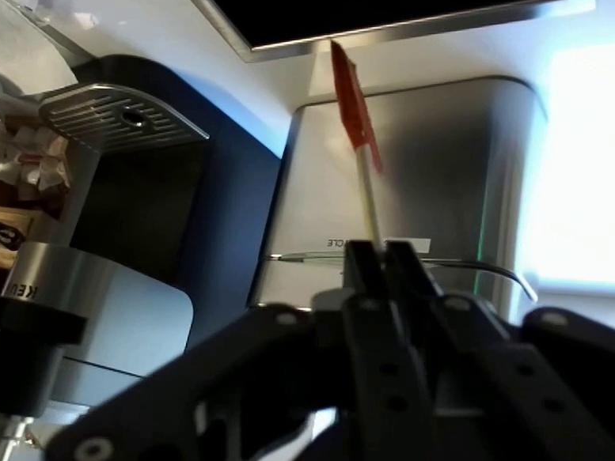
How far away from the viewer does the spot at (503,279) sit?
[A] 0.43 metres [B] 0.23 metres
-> [A] 0.43 metres
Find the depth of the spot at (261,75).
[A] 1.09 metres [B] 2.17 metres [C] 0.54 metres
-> [C] 0.54 metres
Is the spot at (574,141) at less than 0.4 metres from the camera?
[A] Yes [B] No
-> [B] No
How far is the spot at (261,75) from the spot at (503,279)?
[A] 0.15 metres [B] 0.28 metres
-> [B] 0.28 metres
